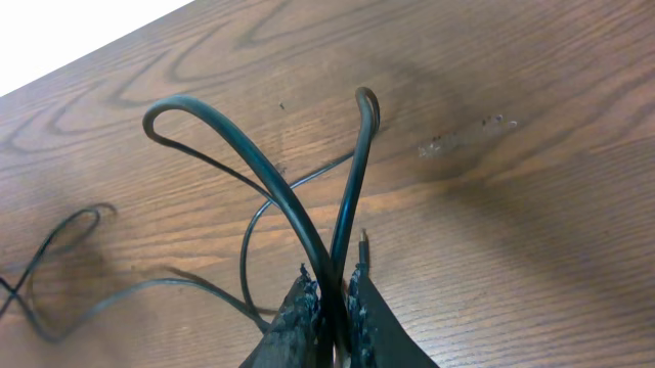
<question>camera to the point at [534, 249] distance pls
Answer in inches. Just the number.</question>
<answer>10</answer>
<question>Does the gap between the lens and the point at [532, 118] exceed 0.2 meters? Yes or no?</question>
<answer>yes</answer>
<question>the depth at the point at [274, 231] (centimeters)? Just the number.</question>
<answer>31</answer>
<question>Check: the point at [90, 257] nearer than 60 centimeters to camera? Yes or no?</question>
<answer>yes</answer>
